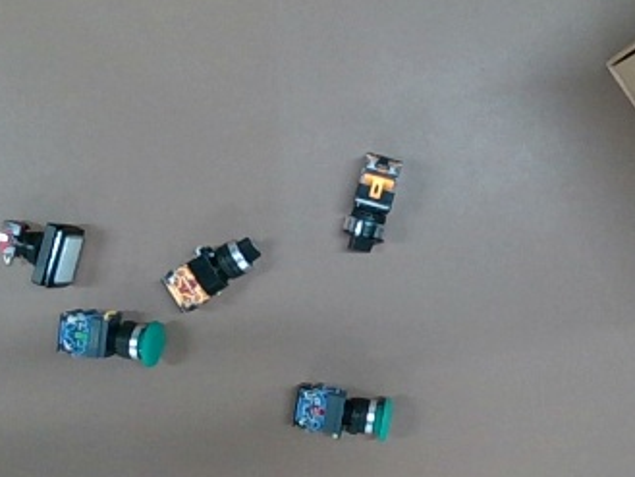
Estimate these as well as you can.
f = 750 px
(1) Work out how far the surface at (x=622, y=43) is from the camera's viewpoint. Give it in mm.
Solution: roughly 598 millimeters
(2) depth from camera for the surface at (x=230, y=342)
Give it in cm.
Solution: roughly 63.1 centimeters
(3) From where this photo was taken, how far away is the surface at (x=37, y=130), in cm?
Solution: roughly 63.8 centimeters
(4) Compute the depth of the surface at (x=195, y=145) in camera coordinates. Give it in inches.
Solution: roughly 24.7 inches
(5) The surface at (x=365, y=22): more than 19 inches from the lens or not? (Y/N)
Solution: Y
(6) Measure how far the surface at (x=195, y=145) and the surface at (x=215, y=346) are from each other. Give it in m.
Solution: roughly 0.166 meters
